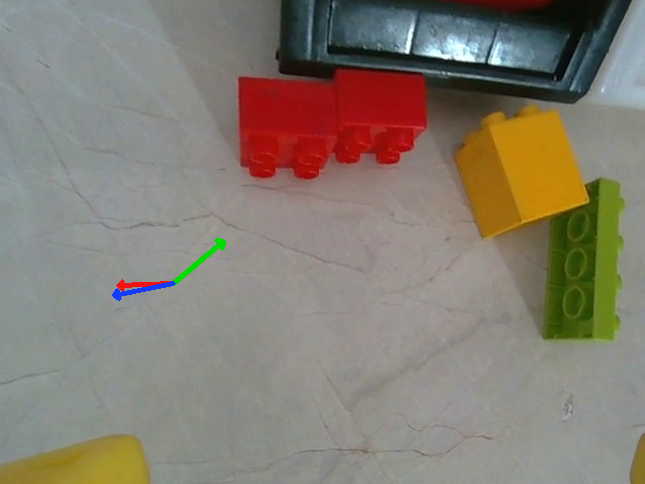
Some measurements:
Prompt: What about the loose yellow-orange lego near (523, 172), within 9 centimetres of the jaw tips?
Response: No

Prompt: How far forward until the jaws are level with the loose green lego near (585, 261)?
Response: 10.5 centimetres or so.

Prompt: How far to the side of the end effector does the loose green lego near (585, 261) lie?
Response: Best guess: 7.8 centimetres right.

